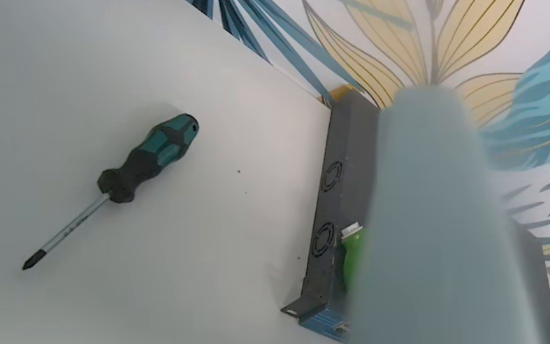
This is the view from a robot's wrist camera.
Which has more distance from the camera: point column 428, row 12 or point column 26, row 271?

Point column 428, row 12

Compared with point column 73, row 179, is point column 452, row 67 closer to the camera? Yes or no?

No

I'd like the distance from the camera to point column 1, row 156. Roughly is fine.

39 centimeters

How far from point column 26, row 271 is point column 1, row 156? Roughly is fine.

8 centimeters

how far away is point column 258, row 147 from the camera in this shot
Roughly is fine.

52 centimeters

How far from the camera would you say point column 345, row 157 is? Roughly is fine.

53 centimeters

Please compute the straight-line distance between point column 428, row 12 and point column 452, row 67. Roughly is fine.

8 centimeters

